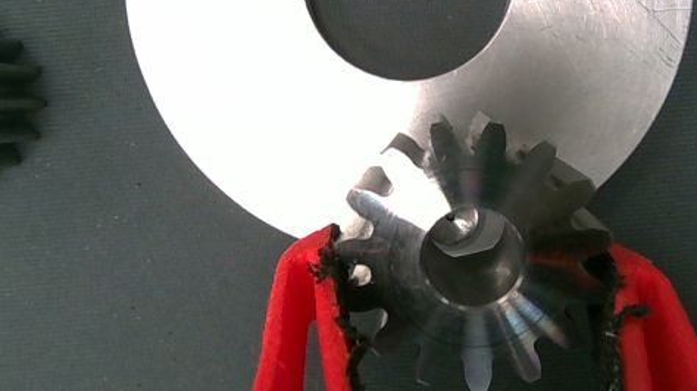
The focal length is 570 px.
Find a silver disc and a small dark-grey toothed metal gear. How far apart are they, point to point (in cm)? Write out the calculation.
Silver disc: at (280, 122), depth ≈ 13.9 cm
Small dark-grey toothed metal gear: at (519, 284), depth ≈ 8.2 cm
Offset in the image plane ≈ 5.2 cm
Depth offset = 13.9 − 8.2 = 5.7 cm
Total distance = √(offset in the image plane² + depth offset²) = √(5.2² + 5.7²) = 7.7 cm
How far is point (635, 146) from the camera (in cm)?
14.0
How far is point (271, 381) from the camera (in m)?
0.07
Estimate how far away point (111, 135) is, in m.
0.14
